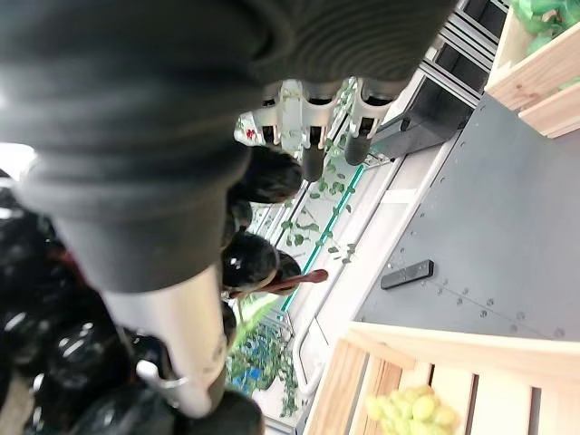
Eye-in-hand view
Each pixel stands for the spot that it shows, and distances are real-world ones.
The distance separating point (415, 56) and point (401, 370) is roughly 49.3 centimeters.
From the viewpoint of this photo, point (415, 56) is 8.1 centimeters away.
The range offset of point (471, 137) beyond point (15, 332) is 57.5 centimeters.
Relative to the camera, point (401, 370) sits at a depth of 46.1 centimeters.
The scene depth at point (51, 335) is 8.4 centimeters.
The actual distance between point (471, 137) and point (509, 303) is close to 43.4 centimeters.
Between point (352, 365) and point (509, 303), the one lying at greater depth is point (352, 365).
